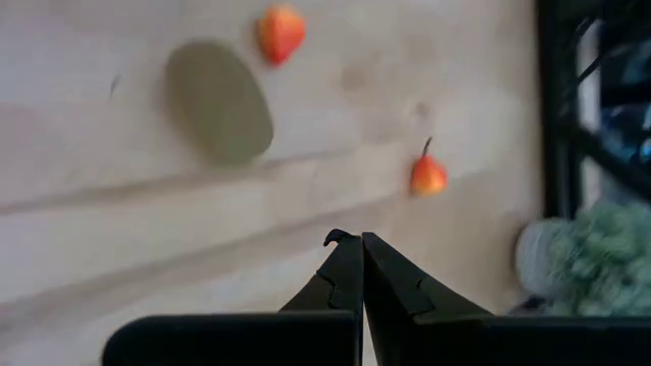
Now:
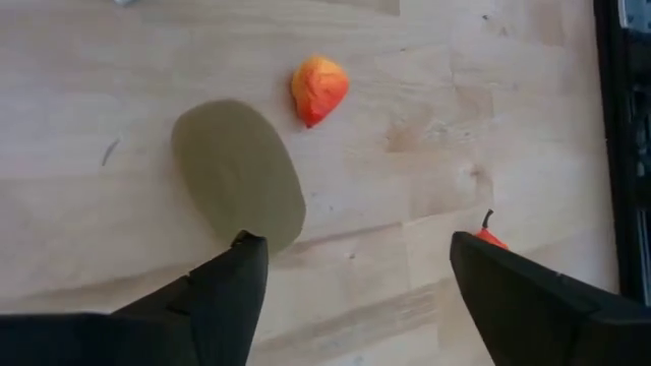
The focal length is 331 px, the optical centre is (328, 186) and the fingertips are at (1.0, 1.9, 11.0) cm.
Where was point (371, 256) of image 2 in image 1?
[331, 173]
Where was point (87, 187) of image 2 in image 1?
[100, 112]
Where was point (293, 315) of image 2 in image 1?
[267, 217]
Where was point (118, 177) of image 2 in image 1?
[123, 104]
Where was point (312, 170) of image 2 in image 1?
[280, 101]
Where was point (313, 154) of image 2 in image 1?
[281, 87]
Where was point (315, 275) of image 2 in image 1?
[283, 186]
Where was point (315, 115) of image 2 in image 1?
[279, 56]
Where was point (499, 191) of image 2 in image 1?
[440, 125]
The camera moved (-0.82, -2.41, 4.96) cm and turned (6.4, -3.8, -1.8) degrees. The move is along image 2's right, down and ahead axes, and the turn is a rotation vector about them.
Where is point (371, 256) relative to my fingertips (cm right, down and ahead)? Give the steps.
Match in image 1: (331, 173)
Lens distortion: small
Without the rotation = (331, 173) rotated by (-6.4, 3.8, 1.8) degrees = (353, 210)
Parallax in y = 210 − 256 = -46 px
Pixels from centre = 210 − 186 = 24 px
Depth = (focal length × move down − pixels from centre × move ahead) ÷ parallax = (331 × (-2.41) − 24 × 4.96) ÷ (-46) = (-797.71 − 119.04) ÷ (-46) = -916.75 ÷ (-46) = 19.9 cm
Right of the camera = (x − centre x) × depth ÷ focal length = (371 − 328) × 19.9 ÷ 331 = 2.6 cm
Down from the camera = (y − centre y) × depth ÷ focal length = (256 − 186) × 19.9 ÷ 331 = 4.2 cm
From the fingertips = (right, down, depth) − fingertips = (2.6, 4.2, 19.9) − (1.0, 1.9, 11.0) = (1.6, 2.3, 8.9) cm
Between the fingers? no
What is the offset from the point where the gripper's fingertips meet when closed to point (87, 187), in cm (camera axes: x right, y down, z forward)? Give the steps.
Match in image 1: (100, 112)
Lens distortion: small
Without the rotation = (100, 112) rotated by (-6.4, 3.8, 1.8) degrees = (137, 146)
Parallax in x = 137 − 87 = 50 px
Pixels from centre = 137 − 328 = -191 px
Depth = (focal length × move right − pixels from centre × move ahead) ÷ parallax = (331 × (-0.82) − (-191) × 4.96) ÷ 50 = (-271.42 − (-947.36)) ÷ 50 = 675.94 ÷ 50 = 13.5 cm
Right of the camera = (x − centre x) × depth ÷ focal length = (87 − 328) × 13.5 ÷ 331 = -9.8 cm
Down from the camera = (y − centre y) × depth ÷ focal length = (187 − 186) × 13.5 ÷ 331 = 0.0 cm
From the fingertips = (right, down, depth) − fingertips = (-9.8, 0.0, 13.5) − (1.0, 1.9, 11.0) = (-10.8, -1.9, 2.5) cm
Between the fingers? no
